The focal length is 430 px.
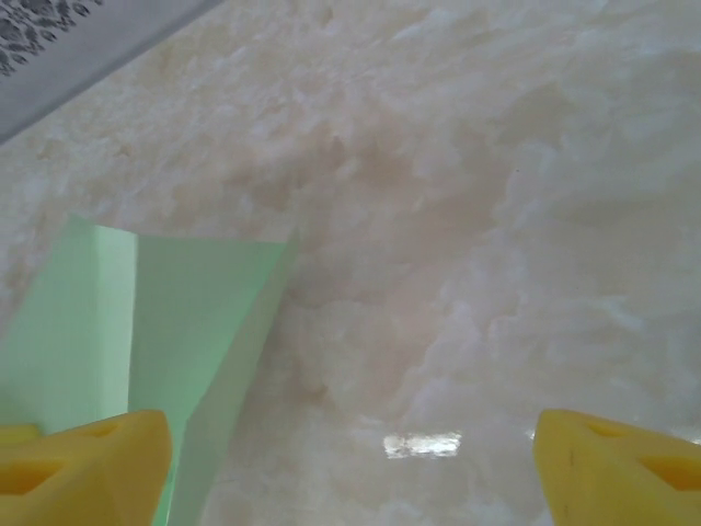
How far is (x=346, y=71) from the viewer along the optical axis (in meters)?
0.278

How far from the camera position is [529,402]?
0.579 ft

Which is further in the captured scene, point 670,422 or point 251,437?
point 251,437

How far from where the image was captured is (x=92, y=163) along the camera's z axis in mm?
396

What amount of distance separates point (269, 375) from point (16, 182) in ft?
1.363

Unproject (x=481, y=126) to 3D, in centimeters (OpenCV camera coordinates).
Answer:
(6.7, -7.3, 22.2)

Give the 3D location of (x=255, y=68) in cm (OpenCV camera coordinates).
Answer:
(-7.2, -15.0, 32.2)

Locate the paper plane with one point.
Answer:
[164, 329]

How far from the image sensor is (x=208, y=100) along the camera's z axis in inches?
13.35

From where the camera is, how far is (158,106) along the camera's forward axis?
1.214 ft

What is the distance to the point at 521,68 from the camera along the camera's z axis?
220 mm

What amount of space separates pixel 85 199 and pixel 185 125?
0.410 ft

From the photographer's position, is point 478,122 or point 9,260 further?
point 9,260

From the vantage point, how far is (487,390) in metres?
0.185

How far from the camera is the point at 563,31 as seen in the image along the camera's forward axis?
216 millimetres

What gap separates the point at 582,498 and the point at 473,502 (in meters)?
0.115

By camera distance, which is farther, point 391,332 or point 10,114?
point 10,114

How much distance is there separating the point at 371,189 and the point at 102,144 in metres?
0.296
